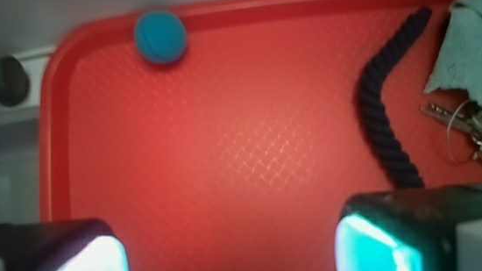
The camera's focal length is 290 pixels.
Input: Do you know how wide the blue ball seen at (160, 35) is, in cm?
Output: 3.9
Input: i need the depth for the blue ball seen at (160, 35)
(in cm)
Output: 22.1
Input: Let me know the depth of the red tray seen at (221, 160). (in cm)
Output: 23.1
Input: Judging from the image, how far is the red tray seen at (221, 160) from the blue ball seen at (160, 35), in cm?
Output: 10.7
